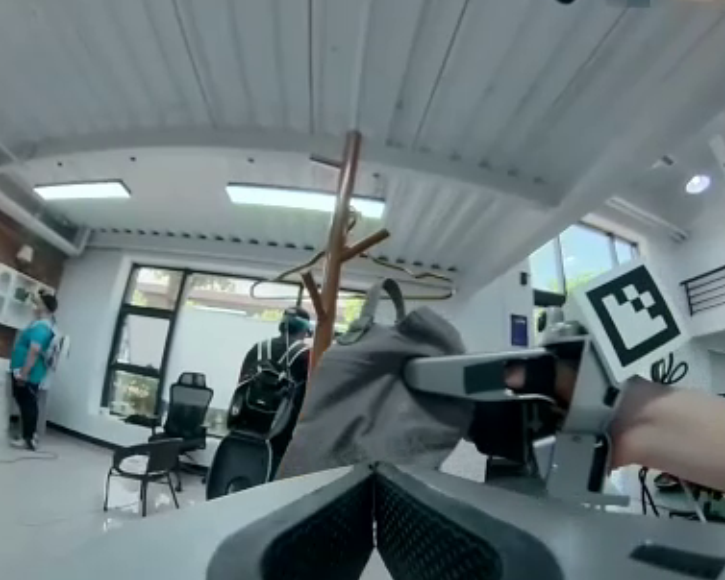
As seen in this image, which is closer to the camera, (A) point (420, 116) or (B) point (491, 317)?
(A) point (420, 116)

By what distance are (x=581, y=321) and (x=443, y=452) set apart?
5.28 inches

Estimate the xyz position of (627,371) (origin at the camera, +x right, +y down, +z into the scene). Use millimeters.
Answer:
(152, 43, 128)

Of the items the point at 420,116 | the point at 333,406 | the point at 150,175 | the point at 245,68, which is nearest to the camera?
the point at 333,406

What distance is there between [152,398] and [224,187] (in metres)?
2.90

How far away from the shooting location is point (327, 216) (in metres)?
3.03

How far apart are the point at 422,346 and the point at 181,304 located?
4.21 m

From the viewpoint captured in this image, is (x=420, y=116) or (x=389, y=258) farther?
(x=389, y=258)

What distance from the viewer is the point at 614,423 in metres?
0.14

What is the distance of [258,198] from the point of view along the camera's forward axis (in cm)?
215.4

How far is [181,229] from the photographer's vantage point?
11.274 feet

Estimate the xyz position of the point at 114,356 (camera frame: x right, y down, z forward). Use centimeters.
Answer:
(-350.9, 86.0, 328.0)

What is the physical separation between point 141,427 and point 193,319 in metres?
1.60

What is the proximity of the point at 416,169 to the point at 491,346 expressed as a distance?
274.1 centimetres

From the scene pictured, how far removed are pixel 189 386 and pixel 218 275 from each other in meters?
1.59

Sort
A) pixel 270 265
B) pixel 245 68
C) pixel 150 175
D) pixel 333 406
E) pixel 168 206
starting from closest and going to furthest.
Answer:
pixel 333 406
pixel 245 68
pixel 150 175
pixel 168 206
pixel 270 265

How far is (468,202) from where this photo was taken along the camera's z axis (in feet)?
8.57

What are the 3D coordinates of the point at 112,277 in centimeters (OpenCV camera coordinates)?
(-365.9, -26.7, 349.7)

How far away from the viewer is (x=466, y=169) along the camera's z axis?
2.07 meters

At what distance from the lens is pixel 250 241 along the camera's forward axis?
367.3 cm

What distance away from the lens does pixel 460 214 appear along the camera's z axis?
280.7cm

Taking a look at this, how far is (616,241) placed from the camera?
17.019ft
